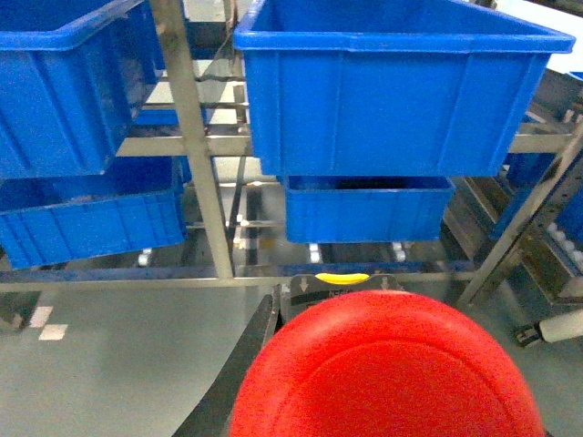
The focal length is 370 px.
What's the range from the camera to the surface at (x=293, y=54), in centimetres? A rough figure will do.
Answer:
Maybe 38 centimetres.
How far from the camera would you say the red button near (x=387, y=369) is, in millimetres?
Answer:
It's about 62 millimetres away.
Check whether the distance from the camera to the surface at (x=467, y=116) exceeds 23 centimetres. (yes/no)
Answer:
yes
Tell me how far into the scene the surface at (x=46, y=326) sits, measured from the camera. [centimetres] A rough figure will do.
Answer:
Roughly 110 centimetres from the viewpoint.
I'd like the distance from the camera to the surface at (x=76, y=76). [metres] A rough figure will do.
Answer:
Estimated at 0.42 metres.
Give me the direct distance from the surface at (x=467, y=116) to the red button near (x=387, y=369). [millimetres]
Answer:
Somewhere around 442 millimetres.
